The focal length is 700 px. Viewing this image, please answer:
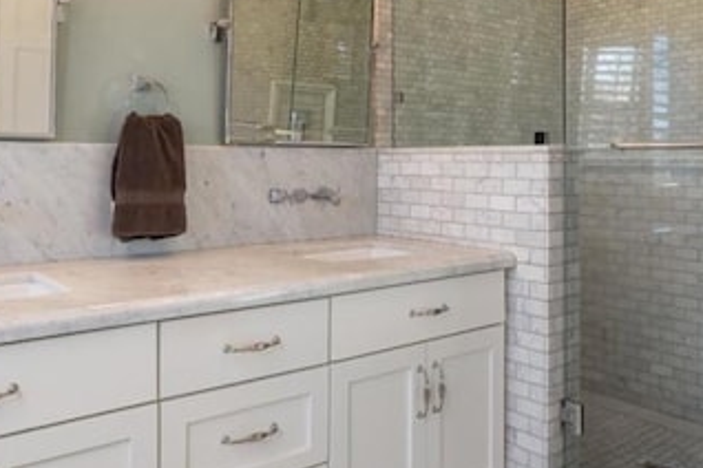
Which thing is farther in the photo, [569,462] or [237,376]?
[569,462]

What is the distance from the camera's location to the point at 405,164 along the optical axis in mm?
2663

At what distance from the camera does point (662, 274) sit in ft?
8.46

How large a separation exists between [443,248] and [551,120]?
63 cm

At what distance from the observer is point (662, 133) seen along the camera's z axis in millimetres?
2467

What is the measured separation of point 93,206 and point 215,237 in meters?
0.42

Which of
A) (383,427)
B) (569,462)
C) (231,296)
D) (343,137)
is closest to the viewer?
(231,296)

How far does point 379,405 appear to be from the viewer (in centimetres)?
189

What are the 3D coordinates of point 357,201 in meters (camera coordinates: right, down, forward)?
(0.02, -0.13, 2.70)

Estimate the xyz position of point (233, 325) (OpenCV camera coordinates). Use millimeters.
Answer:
(-270, 207, 1564)

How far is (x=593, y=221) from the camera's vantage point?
232 centimetres

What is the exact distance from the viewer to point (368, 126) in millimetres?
2733

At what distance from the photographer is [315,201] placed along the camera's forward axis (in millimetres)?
2558

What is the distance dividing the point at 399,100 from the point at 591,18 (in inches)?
30.2

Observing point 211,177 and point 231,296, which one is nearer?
point 231,296

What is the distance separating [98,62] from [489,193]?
130 cm

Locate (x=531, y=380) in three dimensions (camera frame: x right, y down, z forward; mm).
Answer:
(563, 462, 2219)

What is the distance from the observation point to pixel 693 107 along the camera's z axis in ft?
8.20

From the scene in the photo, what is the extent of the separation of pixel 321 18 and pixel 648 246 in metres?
1.44

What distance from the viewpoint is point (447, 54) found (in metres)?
2.89

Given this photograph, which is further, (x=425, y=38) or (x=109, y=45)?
(x=425, y=38)

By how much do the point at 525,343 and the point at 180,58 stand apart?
1.43 meters

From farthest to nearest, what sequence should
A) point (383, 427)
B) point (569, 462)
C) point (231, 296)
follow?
point (569, 462), point (383, 427), point (231, 296)
